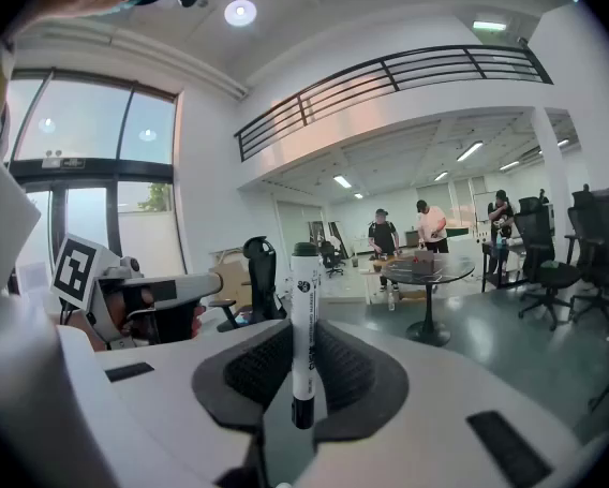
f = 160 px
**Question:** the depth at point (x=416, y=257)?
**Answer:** 1.14 meters

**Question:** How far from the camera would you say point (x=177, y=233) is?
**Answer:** 2.23 meters

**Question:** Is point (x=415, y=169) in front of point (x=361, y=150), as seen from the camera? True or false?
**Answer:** false

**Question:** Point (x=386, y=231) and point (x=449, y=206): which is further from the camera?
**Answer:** point (x=449, y=206)

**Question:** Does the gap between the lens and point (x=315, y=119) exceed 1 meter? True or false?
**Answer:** true

